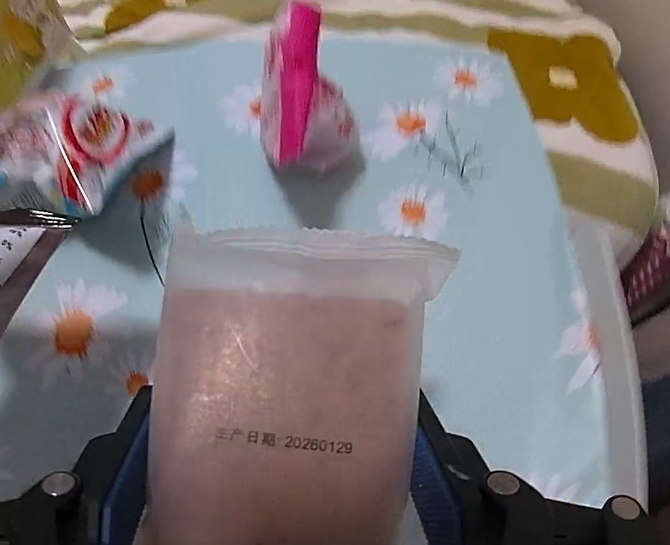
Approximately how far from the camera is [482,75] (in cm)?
31.1

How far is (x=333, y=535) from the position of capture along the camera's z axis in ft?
0.279

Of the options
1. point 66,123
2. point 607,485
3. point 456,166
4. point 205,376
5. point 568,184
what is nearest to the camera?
point 205,376

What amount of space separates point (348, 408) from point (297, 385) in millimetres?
12

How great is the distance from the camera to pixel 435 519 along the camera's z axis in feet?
0.255

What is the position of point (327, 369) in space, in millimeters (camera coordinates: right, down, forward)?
(-2, 21, 96)

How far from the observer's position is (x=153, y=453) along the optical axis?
0.285 feet

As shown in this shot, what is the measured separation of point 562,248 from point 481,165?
7.3cm

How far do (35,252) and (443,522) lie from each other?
13.8cm

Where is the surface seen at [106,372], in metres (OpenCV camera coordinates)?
(-0.114, 0.051, 0.200)

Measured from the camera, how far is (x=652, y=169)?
0.519 metres

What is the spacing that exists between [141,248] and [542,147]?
265 millimetres

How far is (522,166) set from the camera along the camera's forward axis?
0.869 feet

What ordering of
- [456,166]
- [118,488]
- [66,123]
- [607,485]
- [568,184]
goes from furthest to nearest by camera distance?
[568,184] → [456,166] → [66,123] → [607,485] → [118,488]

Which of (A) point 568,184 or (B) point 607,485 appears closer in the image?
(B) point 607,485

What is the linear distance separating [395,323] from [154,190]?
205 millimetres

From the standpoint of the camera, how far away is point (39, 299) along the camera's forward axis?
217 millimetres

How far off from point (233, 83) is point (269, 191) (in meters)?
0.110

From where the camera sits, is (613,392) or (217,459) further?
(613,392)

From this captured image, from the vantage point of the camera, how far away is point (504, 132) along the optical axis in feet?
0.917

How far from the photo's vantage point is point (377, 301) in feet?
0.340

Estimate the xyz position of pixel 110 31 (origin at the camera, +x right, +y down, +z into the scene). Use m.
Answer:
(-0.392, -0.445, 0.648)
